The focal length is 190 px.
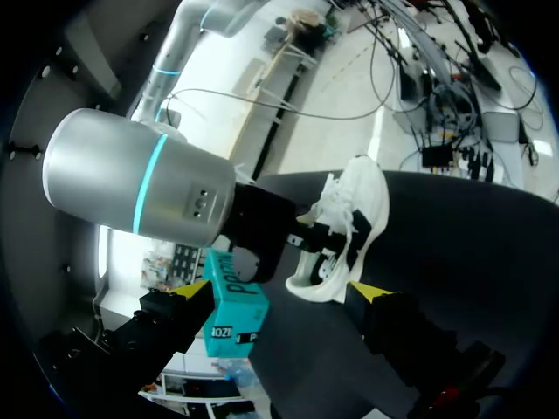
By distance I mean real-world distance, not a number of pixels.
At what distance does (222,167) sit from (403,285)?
29.7 cm

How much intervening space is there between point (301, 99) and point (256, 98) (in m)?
0.855

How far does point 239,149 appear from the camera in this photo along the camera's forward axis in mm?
3108

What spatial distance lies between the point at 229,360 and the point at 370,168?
8.004 ft

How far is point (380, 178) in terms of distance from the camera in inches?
11.01

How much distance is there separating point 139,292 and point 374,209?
4118 mm

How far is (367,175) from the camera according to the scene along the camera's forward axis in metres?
0.289

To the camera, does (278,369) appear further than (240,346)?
No

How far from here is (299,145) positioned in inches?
94.20

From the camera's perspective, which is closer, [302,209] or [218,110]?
[302,209]

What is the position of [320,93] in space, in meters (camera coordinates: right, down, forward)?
(0.594, -1.790, 2.280)

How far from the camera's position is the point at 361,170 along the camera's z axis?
299mm

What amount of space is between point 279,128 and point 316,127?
1.351 m

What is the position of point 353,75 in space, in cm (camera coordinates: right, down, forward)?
(90.7, -172.2, 167.8)

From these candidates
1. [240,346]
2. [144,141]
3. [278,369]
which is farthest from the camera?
[240,346]

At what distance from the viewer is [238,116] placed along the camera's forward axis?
2.935 meters

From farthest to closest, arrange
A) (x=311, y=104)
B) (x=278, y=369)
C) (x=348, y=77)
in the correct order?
(x=311, y=104), (x=348, y=77), (x=278, y=369)

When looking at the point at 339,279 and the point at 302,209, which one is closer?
the point at 339,279

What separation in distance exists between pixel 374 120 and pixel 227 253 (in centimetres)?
154.7

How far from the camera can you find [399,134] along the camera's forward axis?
1.042 meters

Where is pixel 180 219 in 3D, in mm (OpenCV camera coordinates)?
(-77, 4, 128)

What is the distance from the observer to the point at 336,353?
0.276 metres

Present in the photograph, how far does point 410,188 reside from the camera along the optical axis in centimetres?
26.0
